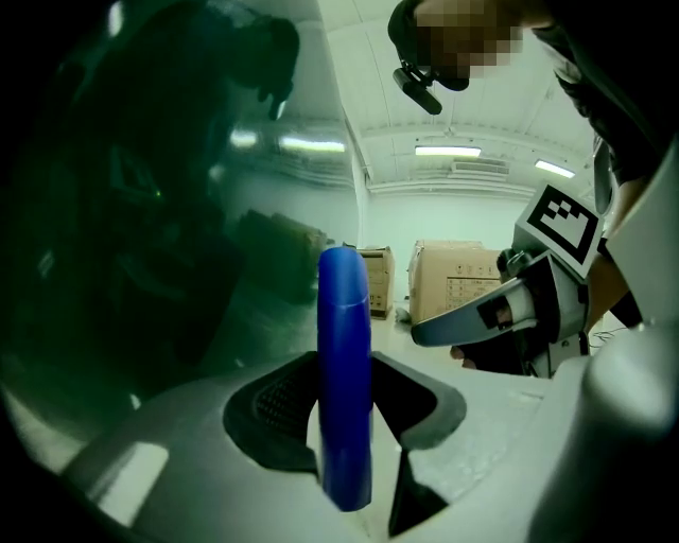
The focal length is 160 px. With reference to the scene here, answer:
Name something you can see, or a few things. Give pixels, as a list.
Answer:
- bottle (345, 361)

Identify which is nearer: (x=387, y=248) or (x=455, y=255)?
(x=455, y=255)

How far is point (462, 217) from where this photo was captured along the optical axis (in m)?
2.824

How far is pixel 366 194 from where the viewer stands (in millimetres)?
3240

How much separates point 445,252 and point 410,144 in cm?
280.5

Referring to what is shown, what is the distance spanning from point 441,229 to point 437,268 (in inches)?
116.81

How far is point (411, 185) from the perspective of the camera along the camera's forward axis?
294.2cm

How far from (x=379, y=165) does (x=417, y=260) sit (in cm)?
305.5

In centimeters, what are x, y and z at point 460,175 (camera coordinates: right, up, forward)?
(240.4, 195.6, 243.6)

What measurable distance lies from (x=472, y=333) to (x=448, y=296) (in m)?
0.693

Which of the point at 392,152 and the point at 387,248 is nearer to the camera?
the point at 387,248

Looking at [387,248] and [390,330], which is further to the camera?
[387,248]

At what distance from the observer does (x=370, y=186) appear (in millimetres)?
3203

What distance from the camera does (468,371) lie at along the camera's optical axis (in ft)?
1.117

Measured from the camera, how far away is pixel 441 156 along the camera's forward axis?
2336mm

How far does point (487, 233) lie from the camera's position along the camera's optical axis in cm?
261.0

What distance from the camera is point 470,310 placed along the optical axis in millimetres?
91

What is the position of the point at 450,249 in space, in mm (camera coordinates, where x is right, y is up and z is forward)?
(523, 113, 667)
